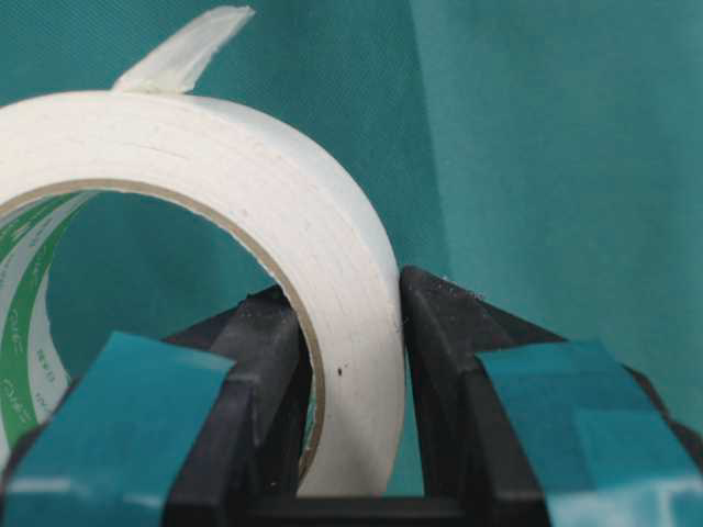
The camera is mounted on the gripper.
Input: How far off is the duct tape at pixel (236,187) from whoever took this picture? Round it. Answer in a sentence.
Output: I'd say 0.12 metres.
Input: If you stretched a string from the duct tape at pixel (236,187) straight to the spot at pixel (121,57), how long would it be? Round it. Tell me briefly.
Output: Somewhere around 0.12 metres.
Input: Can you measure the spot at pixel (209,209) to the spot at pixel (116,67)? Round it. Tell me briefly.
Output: Looks like 0.12 metres.
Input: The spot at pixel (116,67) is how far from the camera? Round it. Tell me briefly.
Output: 0.22 metres from the camera.
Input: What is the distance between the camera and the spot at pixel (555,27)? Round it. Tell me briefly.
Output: About 0.22 metres.
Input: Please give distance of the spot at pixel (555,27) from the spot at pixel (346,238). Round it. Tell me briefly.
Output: Looks like 0.14 metres.
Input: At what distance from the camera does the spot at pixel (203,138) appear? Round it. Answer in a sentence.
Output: The camera is 0.12 metres from the spot at pixel (203,138).
